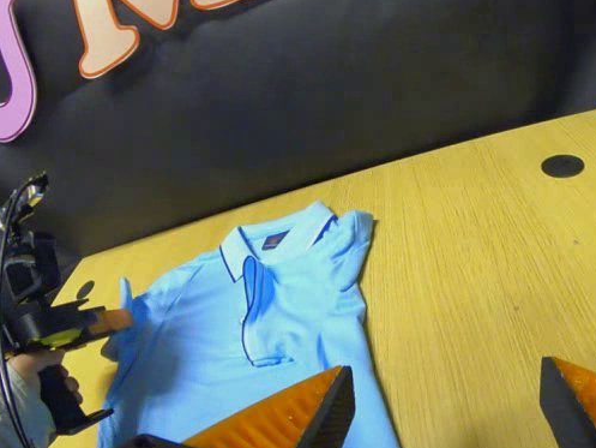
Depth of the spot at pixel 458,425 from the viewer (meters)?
The spot at pixel 458,425 sits about 0.217 meters away.
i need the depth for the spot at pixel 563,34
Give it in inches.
Somewhere near 15.6 inches.
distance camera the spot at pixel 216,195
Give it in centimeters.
About 63.3 centimeters.
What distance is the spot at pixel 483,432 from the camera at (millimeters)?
Maybe 203 millimeters.
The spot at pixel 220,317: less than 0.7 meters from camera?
yes
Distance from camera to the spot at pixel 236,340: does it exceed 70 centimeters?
no
